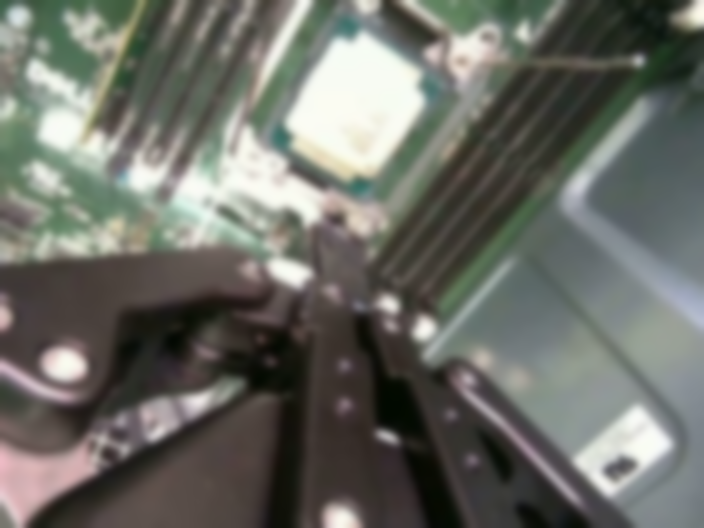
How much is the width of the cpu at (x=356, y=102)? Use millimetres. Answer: 43
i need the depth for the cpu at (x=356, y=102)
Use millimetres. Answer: 202
